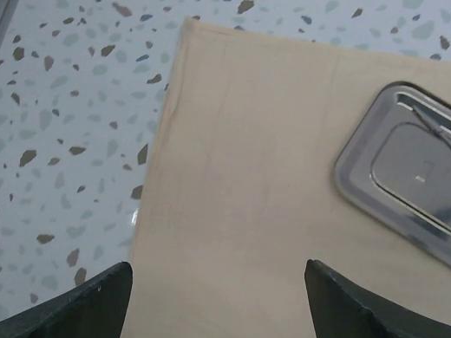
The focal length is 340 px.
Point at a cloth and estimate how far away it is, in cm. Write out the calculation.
Location: (243, 204)
Edge pixels: (139, 216), (447, 266)
Size in the image = √((447 − 139)² + (266 − 216)²) = 312 px
Physical size ≈ 34.1 cm
Distance from the camera = focal length × physical size / size in the image = 340 × 34.1 / 312 = 37.2 cm
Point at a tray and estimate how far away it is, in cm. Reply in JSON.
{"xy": [424, 168], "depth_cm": 38.4}
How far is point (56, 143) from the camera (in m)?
0.40
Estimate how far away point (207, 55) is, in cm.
41.3
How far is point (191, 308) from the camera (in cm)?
35.6
